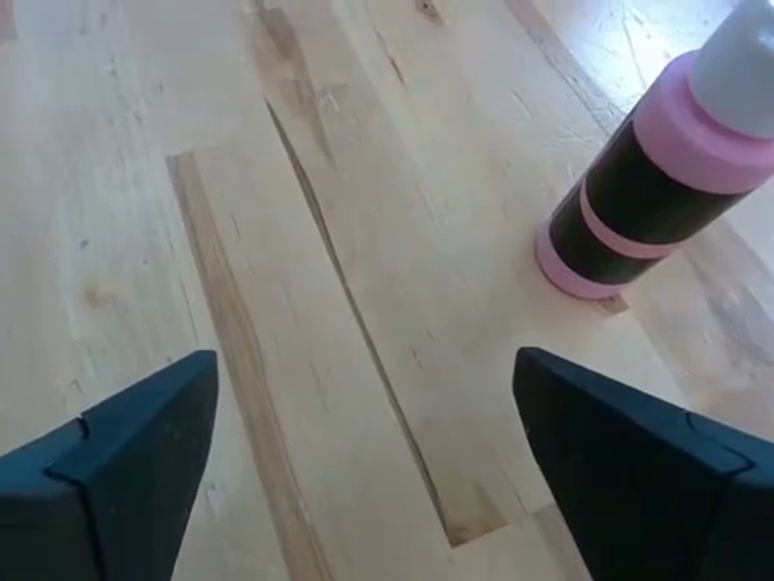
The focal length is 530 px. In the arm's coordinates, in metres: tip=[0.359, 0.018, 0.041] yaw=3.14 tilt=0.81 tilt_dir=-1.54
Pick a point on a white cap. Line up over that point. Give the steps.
White cap: pixel (771, 63)
Where the gripper would land: (369, 425)
Error right in the image ≈ 0.071 m
Error up in the image ≈ 0.046 m
Image right, in the arm's axes = (cos(yaw), sin(yaw)) = (cos(3.14), sin(3.14)) = (-1.000, 0.002)
Image up, in the arm's axes = (-sin(yaw), cos(yaw)) = (-0.002, -1.000)
Move = error right × image right + error up × image up = 0.071 × (-1.000, 0.002) + 0.046 × (-0.002, -1.000) = (-0.071, -0.046) m
Target = tip + move = (0.359, 0.018) + (-0.071, -0.046) = (0.288, -0.028) m
Distance to move = √((-0.071)² + (-0.046)²) = 0.085 m
Lined up before the move (within 0.02 m)? 0.085 ≥ 0.02, so no
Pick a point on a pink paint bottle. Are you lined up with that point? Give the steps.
Pink paint bottle: pixel (716, 128)
Where the gripper would land: (369, 425)
Error right in the image ≈ 0.071 m
Error up in the image ≈ 0.046 m
Image right, in the arm's axes = (cos(yaw), sin(yaw)) = (cos(3.14), sin(3.14)) = (-1.000, 0.002)
Image up, in the arm's axes = (-sin(yaw), cos(yaw)) = (-0.002, -1.000)
Move = error right × image right + error up × image up = 0.071 × (-1.000, 0.002) + 0.046 × (-0.002, -1.000) = (-0.071, -0.046) m
Target = tip + move = (0.359, 0.018) + (-0.071, -0.046) = (0.288, -0.028) m
Distance to move = √((-0.071)² + (-0.046)²) = 0.085 m
Lined up (within 0.02 m)? 0.085 ≥ 0.02, so no
